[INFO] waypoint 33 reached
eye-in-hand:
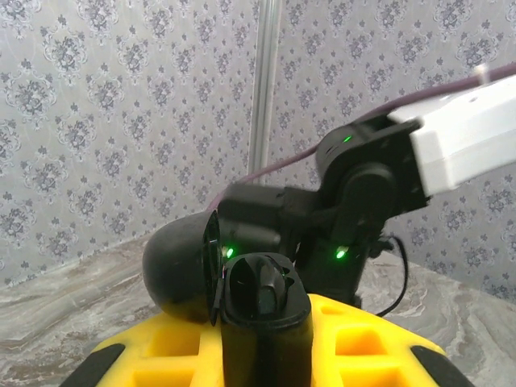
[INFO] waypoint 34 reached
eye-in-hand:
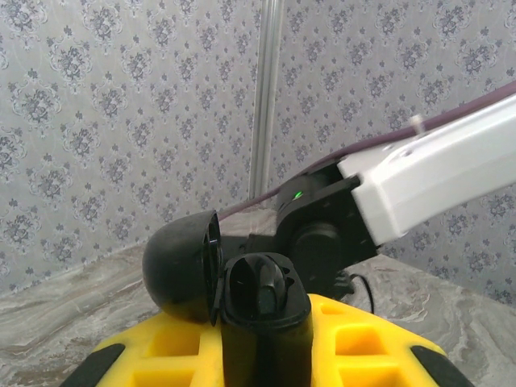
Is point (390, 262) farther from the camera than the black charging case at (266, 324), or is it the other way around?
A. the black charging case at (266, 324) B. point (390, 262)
B.
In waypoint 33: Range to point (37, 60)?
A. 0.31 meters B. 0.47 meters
B.
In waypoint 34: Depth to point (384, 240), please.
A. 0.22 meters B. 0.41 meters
A.
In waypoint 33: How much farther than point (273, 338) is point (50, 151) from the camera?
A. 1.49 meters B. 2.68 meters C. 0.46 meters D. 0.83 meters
C.
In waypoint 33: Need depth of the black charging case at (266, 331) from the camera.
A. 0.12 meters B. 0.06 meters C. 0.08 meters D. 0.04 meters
B.
